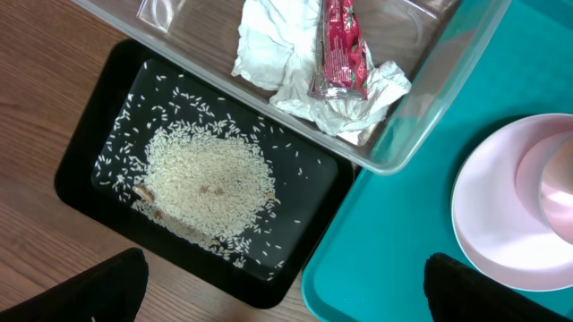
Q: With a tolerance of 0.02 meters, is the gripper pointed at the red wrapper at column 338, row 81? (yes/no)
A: no
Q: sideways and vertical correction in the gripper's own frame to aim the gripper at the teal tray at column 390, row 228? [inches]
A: right 4.5 inches; down 5.4 inches
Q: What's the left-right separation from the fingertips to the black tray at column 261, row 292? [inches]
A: left 1.2 inches
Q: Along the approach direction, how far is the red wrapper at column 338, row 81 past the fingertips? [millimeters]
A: 192 millimeters
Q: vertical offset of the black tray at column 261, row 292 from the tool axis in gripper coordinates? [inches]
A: down 8.1 inches
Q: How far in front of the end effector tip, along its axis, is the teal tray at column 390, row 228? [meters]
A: 0.188 meters
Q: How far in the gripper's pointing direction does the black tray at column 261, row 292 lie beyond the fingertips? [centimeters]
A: 16.1 centimeters
